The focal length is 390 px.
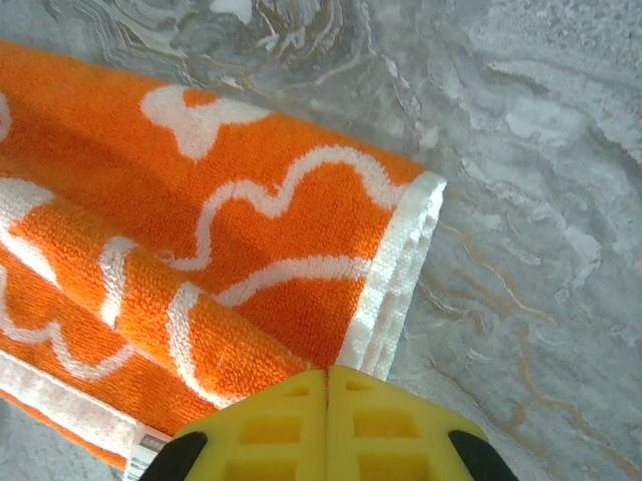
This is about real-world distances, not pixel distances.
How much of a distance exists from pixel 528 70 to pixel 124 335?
0.507 ft

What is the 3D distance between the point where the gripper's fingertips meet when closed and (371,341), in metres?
0.027

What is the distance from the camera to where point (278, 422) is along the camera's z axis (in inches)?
2.84

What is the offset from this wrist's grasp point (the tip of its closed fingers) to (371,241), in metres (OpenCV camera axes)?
(0.013, -0.035, 0.018)

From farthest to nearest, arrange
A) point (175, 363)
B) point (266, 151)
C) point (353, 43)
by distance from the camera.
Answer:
point (353, 43)
point (266, 151)
point (175, 363)

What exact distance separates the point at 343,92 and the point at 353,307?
8.5 cm

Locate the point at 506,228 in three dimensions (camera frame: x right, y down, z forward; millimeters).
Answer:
(61, -4, 130)

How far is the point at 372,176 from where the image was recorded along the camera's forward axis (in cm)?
11.6

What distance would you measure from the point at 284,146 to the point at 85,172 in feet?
0.266

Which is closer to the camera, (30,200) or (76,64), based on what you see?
(30,200)

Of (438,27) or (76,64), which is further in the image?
(76,64)

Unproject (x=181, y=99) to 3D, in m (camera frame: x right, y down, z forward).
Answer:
(-0.052, -0.052, 0.143)

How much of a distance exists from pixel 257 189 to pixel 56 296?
0.103 meters

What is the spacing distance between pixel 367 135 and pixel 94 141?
10.5 centimetres

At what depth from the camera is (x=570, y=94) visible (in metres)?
0.129

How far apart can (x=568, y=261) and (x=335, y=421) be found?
9.8cm

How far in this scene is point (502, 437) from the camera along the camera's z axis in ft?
0.403

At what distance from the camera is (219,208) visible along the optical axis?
0.133 metres

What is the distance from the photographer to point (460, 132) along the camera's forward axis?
137mm

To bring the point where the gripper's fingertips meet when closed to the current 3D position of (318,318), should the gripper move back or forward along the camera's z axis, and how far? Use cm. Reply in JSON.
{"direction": "forward", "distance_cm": 2.1}

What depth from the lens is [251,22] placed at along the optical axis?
16.3 cm

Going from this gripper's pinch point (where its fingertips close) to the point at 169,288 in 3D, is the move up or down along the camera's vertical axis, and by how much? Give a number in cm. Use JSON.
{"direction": "up", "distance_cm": 2.3}

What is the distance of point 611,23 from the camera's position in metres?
0.128

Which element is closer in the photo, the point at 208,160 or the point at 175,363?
the point at 175,363

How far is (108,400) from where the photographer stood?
0.149 metres

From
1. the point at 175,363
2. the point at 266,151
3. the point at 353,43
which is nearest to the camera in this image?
the point at 175,363

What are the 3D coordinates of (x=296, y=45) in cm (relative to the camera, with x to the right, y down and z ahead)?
(-1.0, -7.9, 15.7)
